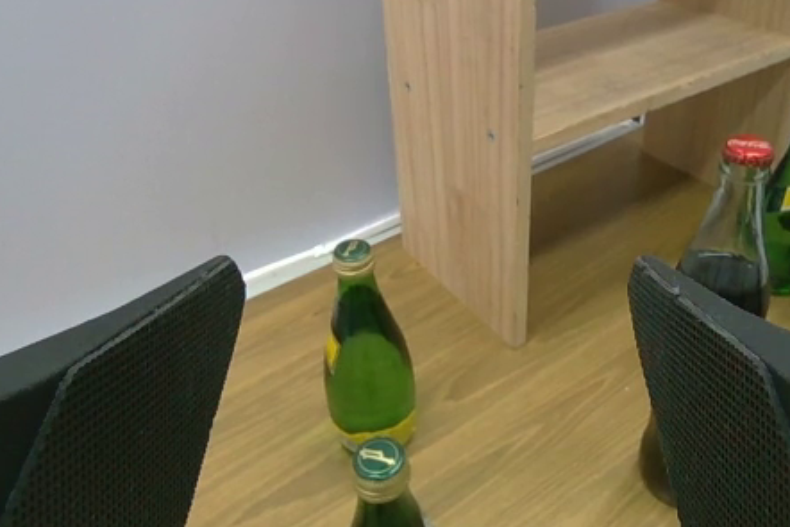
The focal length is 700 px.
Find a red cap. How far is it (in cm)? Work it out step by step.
Location: (751, 150)
Opposite edges: (724, 150), (773, 150)
Span in the image = 773 - 724 = 49 px
Physical span ~ 2.6 cm
Distance = focal length * physical span / span in the image = 700 * 2.6 / 49 = 37.1 cm
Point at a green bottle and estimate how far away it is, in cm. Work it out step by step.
Location: (370, 383)
Opposite edges: (325, 347), (402, 339)
Span in the image = sqrt((402 - 325)**2 + (347 - 339)**2) = 77 px
Physical span ~ 5.6 cm
Distance = focal length * physical span / span in the image = 700 * 5.6 / 77 = 50.9 cm
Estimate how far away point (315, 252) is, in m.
0.79
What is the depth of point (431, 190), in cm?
68.5
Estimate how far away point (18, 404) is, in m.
0.08
